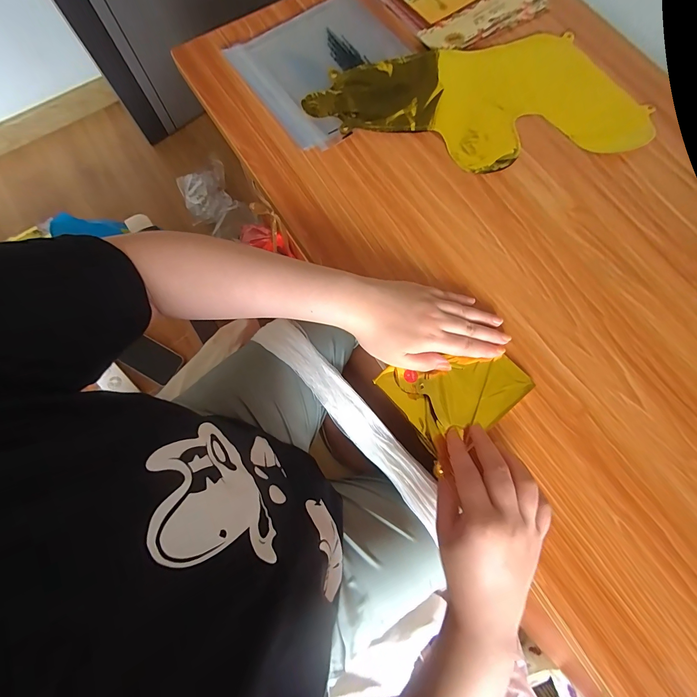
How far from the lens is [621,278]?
37.9 centimetres

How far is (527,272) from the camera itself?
0.382 m

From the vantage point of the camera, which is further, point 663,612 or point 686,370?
point 686,370

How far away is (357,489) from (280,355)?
0.263 m

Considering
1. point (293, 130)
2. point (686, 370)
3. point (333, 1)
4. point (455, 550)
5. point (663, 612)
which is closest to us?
point (455, 550)

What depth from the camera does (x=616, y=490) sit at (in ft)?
1.069

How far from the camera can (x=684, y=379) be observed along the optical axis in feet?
1.160

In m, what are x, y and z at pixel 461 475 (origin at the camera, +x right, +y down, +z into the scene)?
(0.098, 0.110, 0.293)

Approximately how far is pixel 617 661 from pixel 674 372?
279 mm

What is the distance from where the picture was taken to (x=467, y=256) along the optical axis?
0.391m

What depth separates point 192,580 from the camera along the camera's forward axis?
214mm

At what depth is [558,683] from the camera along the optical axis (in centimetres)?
70.6

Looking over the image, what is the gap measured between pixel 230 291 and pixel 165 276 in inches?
2.61

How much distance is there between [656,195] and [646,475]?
0.322 meters

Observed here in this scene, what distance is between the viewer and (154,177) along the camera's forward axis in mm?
1380

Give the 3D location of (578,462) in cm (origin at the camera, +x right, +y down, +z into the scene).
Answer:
(22.8, 11.3, 33.3)

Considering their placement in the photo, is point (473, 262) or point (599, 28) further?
point (599, 28)

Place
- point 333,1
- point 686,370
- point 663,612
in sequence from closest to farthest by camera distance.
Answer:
1. point 663,612
2. point 686,370
3. point 333,1

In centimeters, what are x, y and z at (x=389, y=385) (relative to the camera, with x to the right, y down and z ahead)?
(4.3, 3.9, 35.5)

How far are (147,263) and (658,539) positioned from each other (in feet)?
1.820

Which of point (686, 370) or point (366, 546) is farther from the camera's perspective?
point (366, 546)

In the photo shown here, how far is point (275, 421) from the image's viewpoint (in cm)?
55.9

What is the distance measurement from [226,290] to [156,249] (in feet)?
0.264
